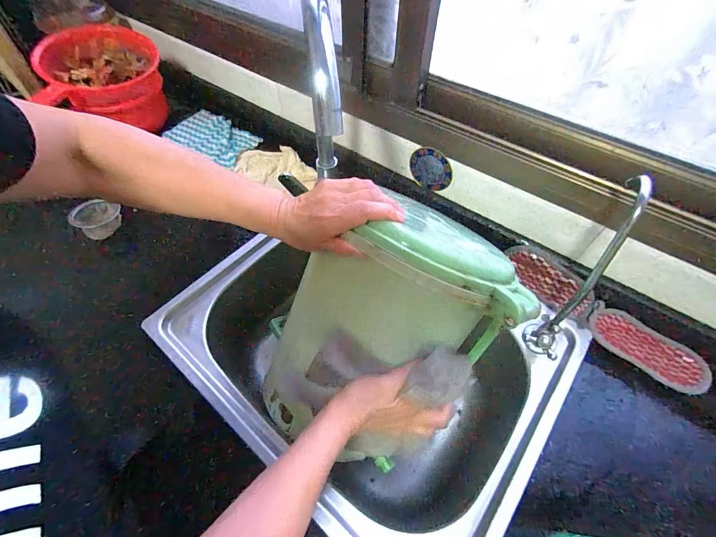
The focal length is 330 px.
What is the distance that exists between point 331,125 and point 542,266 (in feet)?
1.259

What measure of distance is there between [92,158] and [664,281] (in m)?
0.627

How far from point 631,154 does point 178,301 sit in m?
0.622

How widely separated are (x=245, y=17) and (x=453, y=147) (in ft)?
1.535

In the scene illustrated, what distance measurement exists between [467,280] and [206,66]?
75.7cm

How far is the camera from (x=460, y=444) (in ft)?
1.761

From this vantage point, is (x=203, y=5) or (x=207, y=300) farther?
(x=203, y=5)

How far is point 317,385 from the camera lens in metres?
0.369

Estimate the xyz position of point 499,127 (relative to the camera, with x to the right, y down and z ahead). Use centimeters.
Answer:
(19.7, -19.7, 46.5)

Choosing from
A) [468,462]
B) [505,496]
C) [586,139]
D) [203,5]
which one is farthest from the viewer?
[203,5]

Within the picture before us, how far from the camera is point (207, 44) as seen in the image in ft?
2.280

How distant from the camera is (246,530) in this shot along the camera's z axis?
0.256 m

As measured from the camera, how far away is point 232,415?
40.6 cm

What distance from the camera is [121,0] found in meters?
0.747

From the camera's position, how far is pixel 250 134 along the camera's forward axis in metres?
0.736

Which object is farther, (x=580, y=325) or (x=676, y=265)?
(x=580, y=325)

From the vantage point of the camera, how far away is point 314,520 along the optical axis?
34.6 centimetres

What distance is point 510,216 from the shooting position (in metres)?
0.498

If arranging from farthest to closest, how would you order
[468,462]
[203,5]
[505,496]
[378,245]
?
[203,5], [468,462], [505,496], [378,245]

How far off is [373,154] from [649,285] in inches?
17.66

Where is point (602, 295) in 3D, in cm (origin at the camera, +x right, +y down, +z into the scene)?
(34.5, 3.8, 47.0)

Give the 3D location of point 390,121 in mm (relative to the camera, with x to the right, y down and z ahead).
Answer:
(53, -236, 536)

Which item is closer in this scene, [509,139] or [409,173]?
[509,139]
